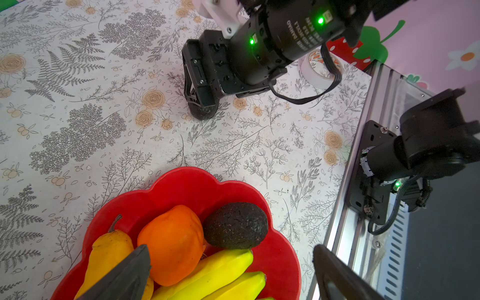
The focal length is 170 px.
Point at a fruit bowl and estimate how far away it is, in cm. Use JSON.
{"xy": [187, 185], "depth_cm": 22.5}
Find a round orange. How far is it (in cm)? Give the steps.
Pixel: (172, 235)
Endpoints: (157, 217), (189, 273)
Size in the image = √((189 − 157)² + (273 − 217)²) = 64 px
Physical size ≈ 6.7 cm
Distance from the camera = focal length × physical size / size in the image = 170 × 6.7 / 64 = 17.8 cm
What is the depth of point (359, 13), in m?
0.12
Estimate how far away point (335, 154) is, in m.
0.33
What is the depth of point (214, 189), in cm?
22.6
